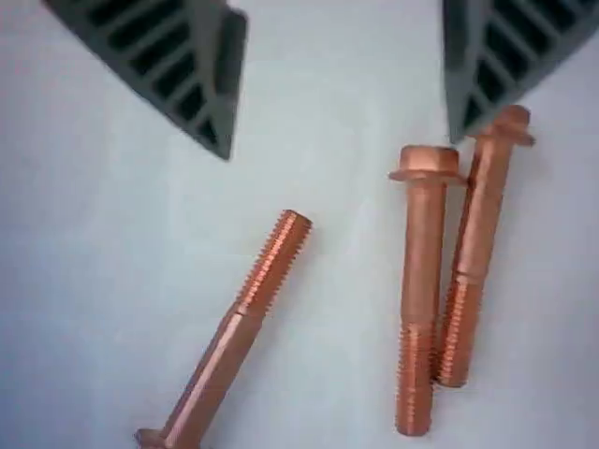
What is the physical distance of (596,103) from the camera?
19.5 centimetres

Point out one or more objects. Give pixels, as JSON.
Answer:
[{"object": "white sheet", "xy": [94, 282]}, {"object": "lone bolt", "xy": [239, 319]}]
